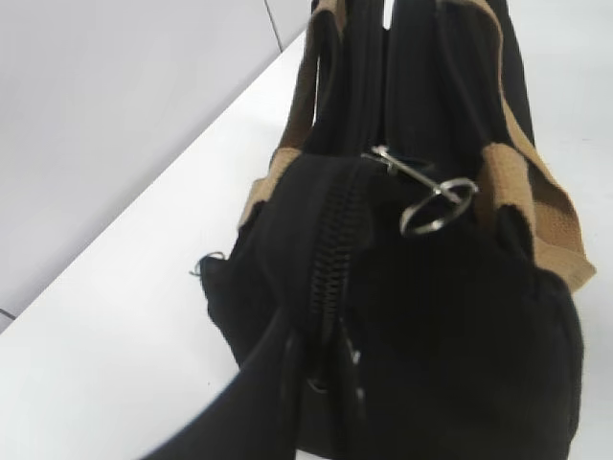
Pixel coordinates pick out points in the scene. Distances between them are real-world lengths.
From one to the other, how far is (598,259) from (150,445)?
296 millimetres

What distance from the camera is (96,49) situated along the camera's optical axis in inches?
14.73

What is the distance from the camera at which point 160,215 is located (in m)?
0.40

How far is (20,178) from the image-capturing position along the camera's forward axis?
376 millimetres

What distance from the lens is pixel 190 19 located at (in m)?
0.43

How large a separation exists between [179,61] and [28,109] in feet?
0.46

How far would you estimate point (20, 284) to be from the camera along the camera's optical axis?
40.3cm

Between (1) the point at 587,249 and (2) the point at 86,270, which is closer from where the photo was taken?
(1) the point at 587,249

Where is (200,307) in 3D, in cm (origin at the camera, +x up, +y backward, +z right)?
(-6.5, -34.0, -7.9)

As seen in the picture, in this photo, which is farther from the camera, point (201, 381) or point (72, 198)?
point (72, 198)

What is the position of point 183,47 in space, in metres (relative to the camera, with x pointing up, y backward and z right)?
(0.156, -0.437, -0.116)

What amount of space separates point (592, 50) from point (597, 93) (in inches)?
1.82

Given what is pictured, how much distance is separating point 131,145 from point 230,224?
0.461 ft

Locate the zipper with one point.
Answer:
(330, 249)

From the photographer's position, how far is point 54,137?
381 mm

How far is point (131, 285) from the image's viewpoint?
1.196 feet

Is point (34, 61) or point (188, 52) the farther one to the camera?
point (188, 52)

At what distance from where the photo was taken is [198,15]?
0.43 metres
